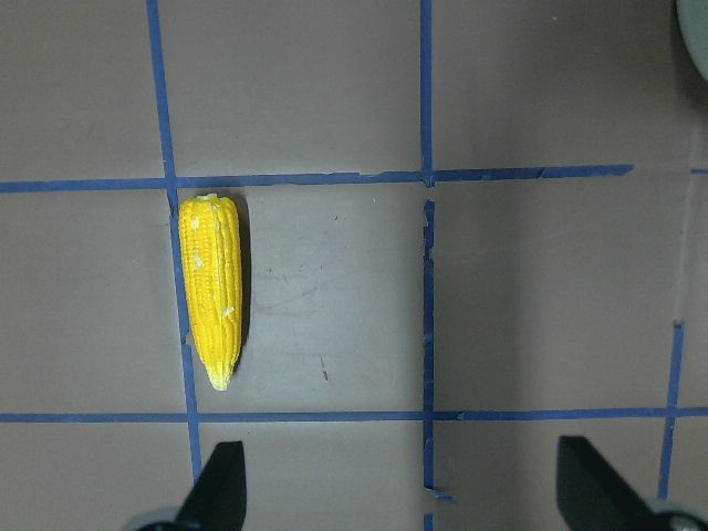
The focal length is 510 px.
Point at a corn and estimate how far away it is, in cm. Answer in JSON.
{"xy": [210, 243], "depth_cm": 44.3}
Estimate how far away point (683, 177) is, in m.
0.463
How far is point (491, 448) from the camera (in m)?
0.523
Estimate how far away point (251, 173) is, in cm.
47.5
